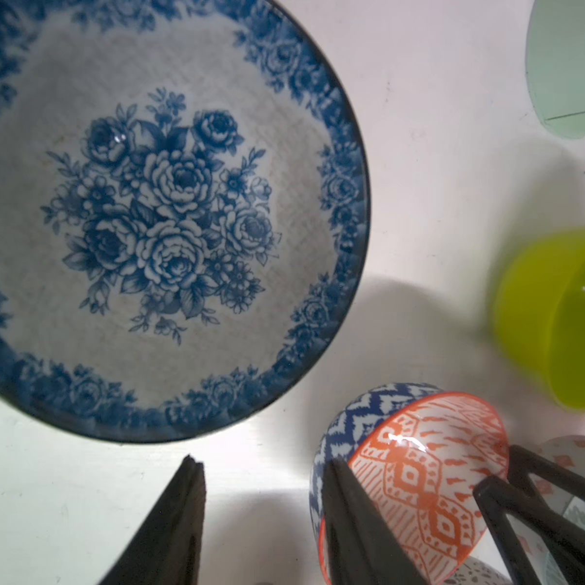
1. If we only count the gripper's forward direction, how far is the blue floral bowls near (128, 218) from the fingertips? Tell me briefly.
Still 5.3 cm.
2. Alignment to the blue floral bowls near (128, 218), two components please: lateral and vertical. Tell me briefly.
The offset is 4.9 cm to the left and 5.6 cm up.
